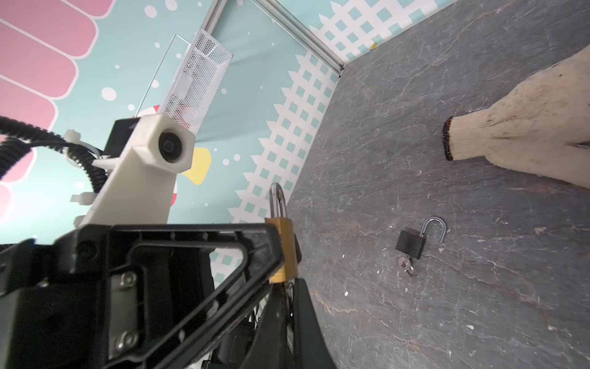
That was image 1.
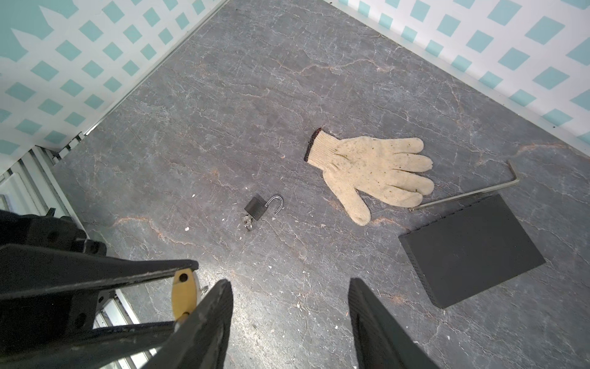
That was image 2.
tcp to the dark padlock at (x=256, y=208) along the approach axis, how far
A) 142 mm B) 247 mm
B) 247 mm
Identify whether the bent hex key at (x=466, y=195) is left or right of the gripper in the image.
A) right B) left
A) right
